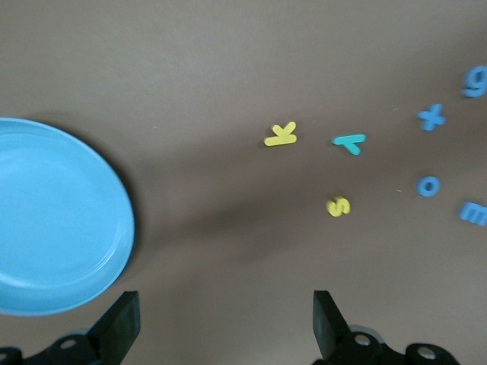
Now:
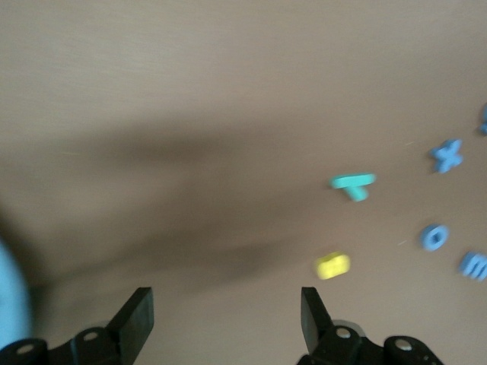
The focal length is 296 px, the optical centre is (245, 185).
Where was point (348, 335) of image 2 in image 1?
on the gripper
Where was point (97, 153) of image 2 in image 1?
[170, 125]
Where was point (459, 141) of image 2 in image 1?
[440, 105]
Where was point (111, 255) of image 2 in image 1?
[180, 193]
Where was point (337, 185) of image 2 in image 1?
[335, 143]
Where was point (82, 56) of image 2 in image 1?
[161, 66]
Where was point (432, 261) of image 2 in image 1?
[428, 206]
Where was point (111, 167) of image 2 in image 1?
[179, 134]
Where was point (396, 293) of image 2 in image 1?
[396, 232]
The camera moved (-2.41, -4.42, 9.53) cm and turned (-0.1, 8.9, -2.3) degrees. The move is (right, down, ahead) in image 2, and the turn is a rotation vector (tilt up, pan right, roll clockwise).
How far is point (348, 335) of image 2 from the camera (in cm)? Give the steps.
Match in image 1: it moves with the camera, so can't triangulate
Depth by eye ≈ 10.6 cm
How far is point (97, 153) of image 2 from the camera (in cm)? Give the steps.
Match in image 1: (170, 125)
Lens distortion: small
Corrected for the turn = (170, 125) rotated by (0.1, -8.9, 2.3) degrees = (121, 117)
Disparity in y = 117 - 153 = -36 px
Pixels from centre = 117 - 185 = -68 px
Depth = (focal length · move down - pixels from centre · move ahead) / disparity = (296 · (-4.42) - (-68) · 9.53) / (-36) = (-1308.32 - (-648.04)) / (-36) = -660.28 / (-36) = 18.3 cm
